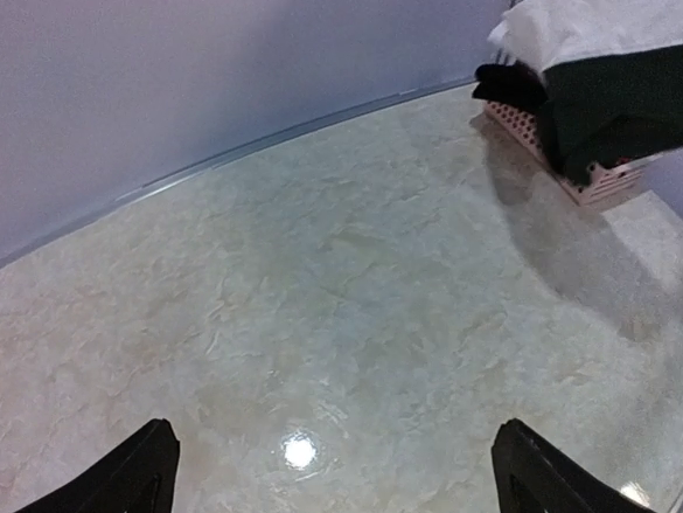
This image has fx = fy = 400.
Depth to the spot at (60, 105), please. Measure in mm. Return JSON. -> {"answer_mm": 365}
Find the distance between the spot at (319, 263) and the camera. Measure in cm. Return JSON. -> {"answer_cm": 44.6}
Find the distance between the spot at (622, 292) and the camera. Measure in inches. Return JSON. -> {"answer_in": 17.3}
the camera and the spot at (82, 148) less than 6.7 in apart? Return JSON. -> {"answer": false}
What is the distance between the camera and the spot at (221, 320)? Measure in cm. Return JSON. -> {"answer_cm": 39.7}
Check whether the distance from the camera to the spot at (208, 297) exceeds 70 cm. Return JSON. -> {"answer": false}
